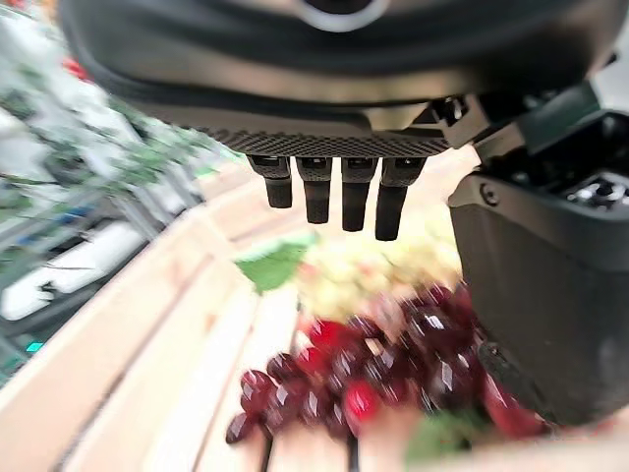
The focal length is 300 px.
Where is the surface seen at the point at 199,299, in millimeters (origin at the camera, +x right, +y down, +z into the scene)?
(-168, 68, 382)

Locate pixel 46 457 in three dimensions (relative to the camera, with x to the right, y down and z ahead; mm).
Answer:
(-205, 153, 208)

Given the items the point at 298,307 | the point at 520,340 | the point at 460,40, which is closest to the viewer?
the point at 460,40

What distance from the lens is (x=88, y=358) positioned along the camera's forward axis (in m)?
0.256

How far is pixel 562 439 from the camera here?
0.143 m

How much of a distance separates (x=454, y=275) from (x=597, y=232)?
0.219 meters

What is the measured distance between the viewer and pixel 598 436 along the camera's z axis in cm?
13.4

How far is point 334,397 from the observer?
0.552 ft

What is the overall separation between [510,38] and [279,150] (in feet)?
0.210

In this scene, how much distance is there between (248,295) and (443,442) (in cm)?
30.6

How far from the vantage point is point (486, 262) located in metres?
0.070

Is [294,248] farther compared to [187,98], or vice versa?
[294,248]

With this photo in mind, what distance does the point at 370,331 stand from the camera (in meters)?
0.178

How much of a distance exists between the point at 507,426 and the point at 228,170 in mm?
673

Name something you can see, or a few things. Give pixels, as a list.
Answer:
- leaf [273, 265]

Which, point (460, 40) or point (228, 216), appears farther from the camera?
point (228, 216)

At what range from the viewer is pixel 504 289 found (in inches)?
2.69

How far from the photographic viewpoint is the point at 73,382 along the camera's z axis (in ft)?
0.788
